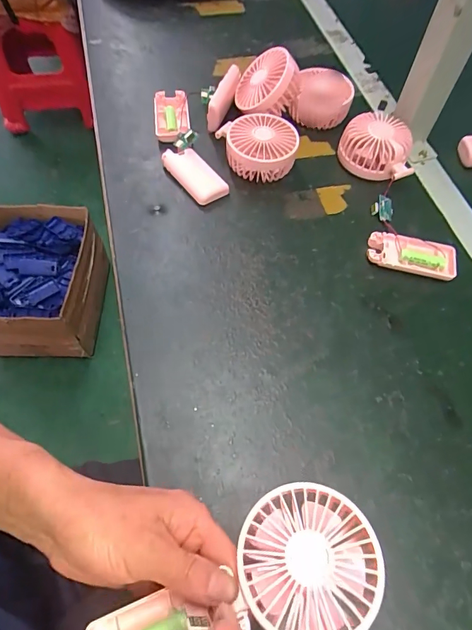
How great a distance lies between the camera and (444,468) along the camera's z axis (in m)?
0.34

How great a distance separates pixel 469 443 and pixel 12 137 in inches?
73.44

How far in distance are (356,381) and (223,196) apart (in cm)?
26.6

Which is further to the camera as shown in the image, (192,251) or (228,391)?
(192,251)

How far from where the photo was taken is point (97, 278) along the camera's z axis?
1142 millimetres

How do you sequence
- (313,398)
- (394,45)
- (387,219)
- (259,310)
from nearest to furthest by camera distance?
(313,398) → (259,310) → (387,219) → (394,45)

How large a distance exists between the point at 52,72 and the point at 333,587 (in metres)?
1.85

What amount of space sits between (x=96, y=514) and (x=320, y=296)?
0.29 m

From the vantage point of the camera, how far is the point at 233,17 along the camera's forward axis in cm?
73.0

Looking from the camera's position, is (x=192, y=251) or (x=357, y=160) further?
(x=357, y=160)

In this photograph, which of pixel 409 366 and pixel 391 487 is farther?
pixel 409 366

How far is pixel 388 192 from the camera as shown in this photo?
49.1 cm

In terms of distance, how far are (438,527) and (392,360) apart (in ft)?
0.48

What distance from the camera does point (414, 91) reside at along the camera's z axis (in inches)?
19.52

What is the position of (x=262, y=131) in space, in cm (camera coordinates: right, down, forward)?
(3.3, -22.4, 48.0)

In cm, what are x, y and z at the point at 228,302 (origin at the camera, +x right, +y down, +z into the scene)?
(-0.8, -1.3, 40.9)

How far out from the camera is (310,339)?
1.292ft

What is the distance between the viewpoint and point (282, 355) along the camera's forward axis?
383 millimetres

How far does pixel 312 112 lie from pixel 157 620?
57.9cm

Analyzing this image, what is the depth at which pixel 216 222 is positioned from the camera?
1.498 ft

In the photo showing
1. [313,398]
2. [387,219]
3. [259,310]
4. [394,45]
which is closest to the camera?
[313,398]

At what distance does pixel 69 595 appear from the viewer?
1.083 feet

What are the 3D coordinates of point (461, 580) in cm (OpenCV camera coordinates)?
(17.3, 20.4, 30.1)
